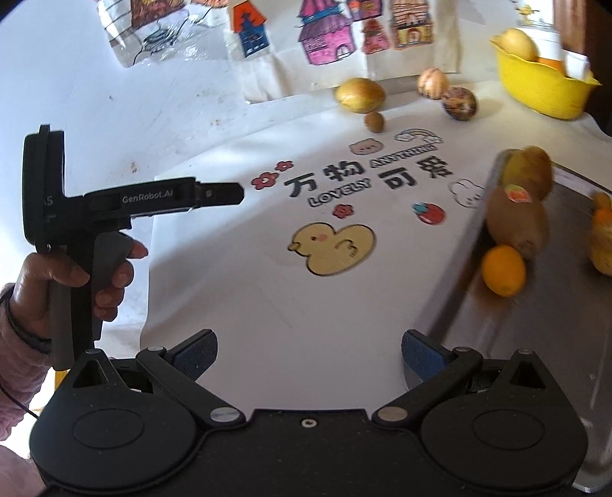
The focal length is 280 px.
The spot at pixel 191,318 is at a depth of 22.3 cm.
The distance of the spot at pixel 191,318 from the spot at pixel 150,358 is about 15.3 cm.
The spot at pixel 393,298 sits 19.6 cm from the camera.
From the viewpoint of this photo, the spot at pixel 150,358 is 7.9 cm away.
The spot at pixel 230,113 has a depth from the camera of 35.9 cm.
The camera sees the spot at pixel 337,92 at a depth of 34.3 cm.
The actual distance between the spot at pixel 337,92 and the spot at pixel 393,298 is close to 29.9 cm.
